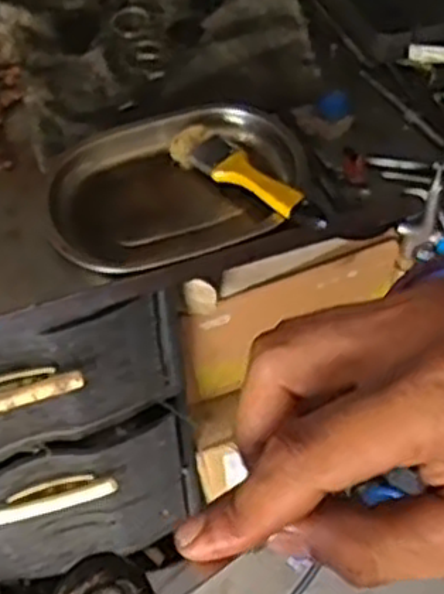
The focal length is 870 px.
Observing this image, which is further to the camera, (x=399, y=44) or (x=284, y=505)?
(x=399, y=44)

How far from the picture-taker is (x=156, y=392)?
35.24 inches

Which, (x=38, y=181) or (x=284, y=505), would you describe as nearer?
(x=284, y=505)

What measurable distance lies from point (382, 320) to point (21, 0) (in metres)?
0.734

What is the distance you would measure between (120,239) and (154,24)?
27.4 cm

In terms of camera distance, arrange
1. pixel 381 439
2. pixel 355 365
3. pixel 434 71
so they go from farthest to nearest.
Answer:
pixel 434 71, pixel 355 365, pixel 381 439

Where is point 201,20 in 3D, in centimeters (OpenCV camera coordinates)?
(-2.1, -27.6, 88.1)

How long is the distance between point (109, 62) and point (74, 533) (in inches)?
23.78

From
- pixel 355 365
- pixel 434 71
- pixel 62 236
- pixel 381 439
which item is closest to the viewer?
pixel 381 439

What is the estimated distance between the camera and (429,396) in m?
0.234

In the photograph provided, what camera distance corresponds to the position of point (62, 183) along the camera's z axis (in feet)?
2.402

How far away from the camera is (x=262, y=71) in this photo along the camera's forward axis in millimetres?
819

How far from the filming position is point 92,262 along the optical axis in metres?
0.693

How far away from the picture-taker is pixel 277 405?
0.880 feet

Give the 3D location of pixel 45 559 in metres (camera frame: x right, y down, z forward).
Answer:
(-0.234, 0.350, 1.133)

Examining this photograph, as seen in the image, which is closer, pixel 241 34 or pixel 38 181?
pixel 38 181

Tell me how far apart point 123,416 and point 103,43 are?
1.234 ft

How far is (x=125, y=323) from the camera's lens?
77.1 cm

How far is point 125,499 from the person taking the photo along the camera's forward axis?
1.033 meters

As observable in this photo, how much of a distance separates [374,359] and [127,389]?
0.641 m

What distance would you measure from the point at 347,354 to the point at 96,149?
1.836 ft

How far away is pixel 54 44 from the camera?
2.815 ft

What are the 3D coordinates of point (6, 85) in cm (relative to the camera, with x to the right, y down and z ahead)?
(-20.3, -19.9, 81.4)
